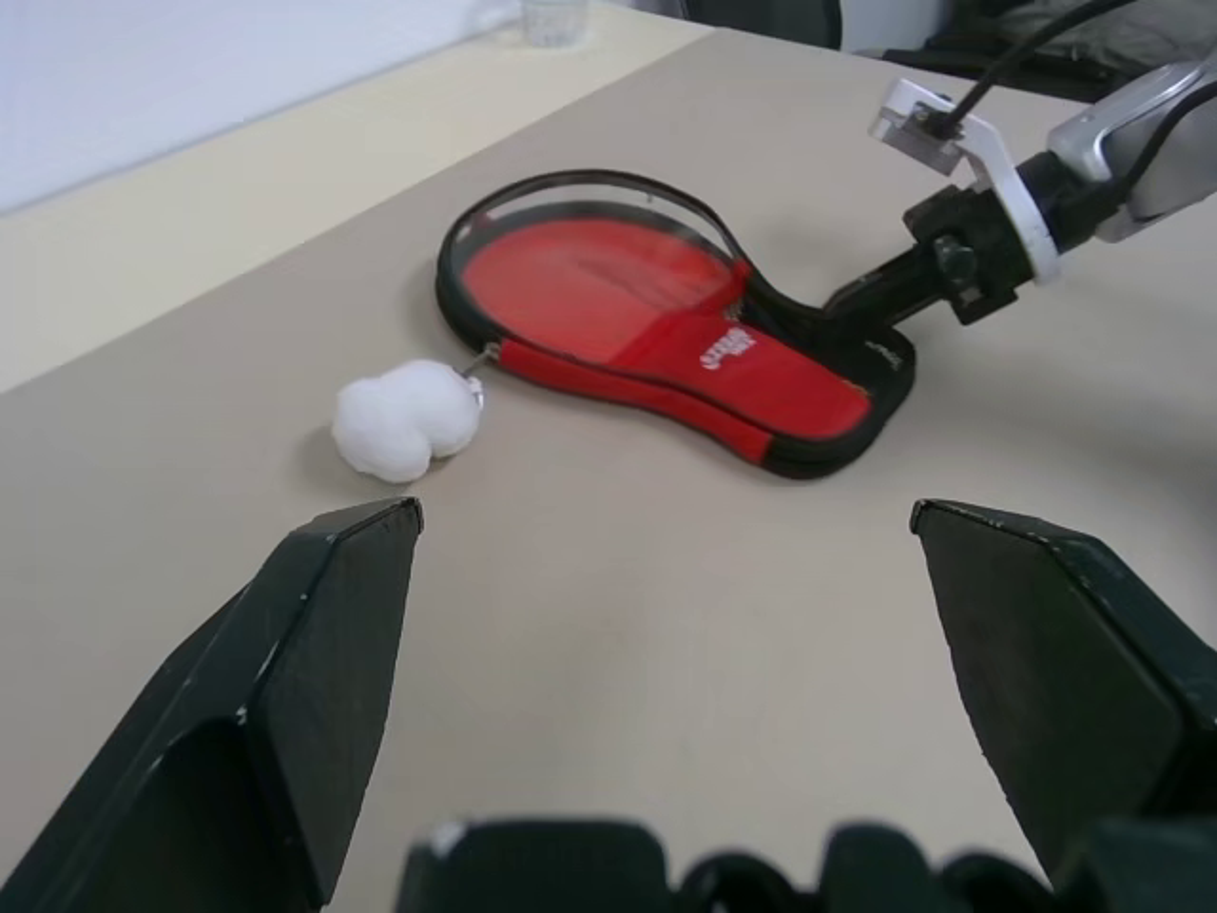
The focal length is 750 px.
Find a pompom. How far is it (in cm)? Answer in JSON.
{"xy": [407, 417], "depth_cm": 29.7}
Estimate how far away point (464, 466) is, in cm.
32.4
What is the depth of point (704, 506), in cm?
31.6
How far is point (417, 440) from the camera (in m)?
0.299
